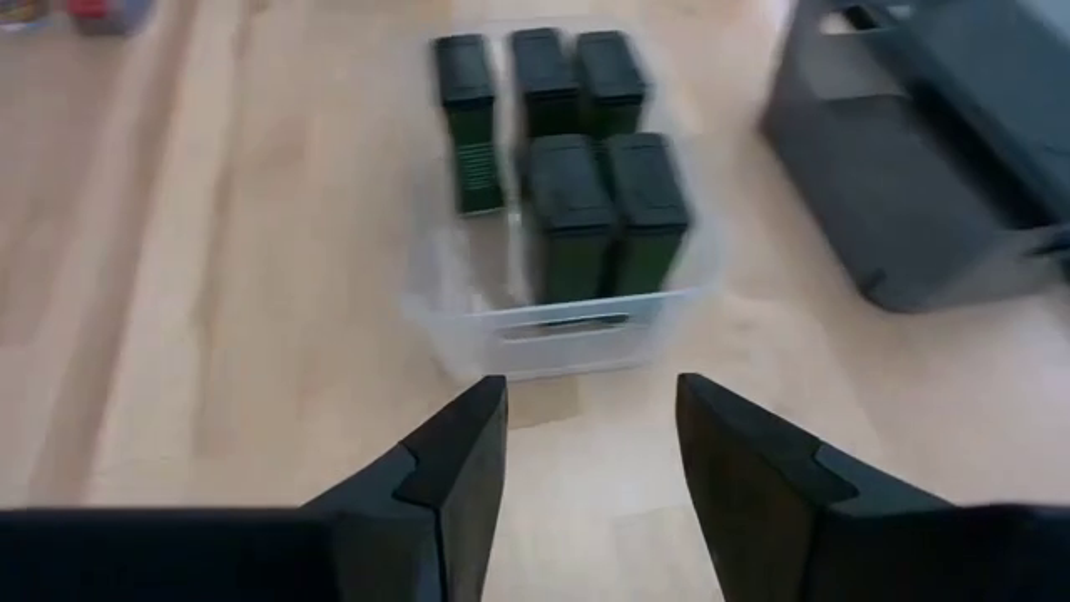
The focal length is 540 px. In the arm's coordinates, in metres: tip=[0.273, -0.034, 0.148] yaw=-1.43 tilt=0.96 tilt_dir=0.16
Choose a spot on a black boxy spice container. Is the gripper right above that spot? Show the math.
Black boxy spice container: pixel (465, 82)
Where the gripper would land: (570, 541)
Offset right in the picture ≈ -0.048 m
Offset up in the picture ≈ 0.196 m
Picture right, in the arm's axes = (cos(yaw), sin(yaw)) = (cos(-1.43), sin(-1.43)) = (0.140, -0.990)
Picture up, in the arm's axes = (-sin(yaw), cos(yaw)) = (0.990, 0.140)
Move = offset right · picture right + offset up · picture up = -0.048 · (0.140, -0.990) + 0.196 · (0.990, 0.140) = (0.187, 0.075) m
Goal = tip + move = (0.273, -0.034) + (0.187, 0.075) = (0.460, 0.041) m
Distance to move = √(0.187² + 0.075²) = 0.201 m
Lined up (within 0.02 m)? 0.201 ≥ 0.02, so no
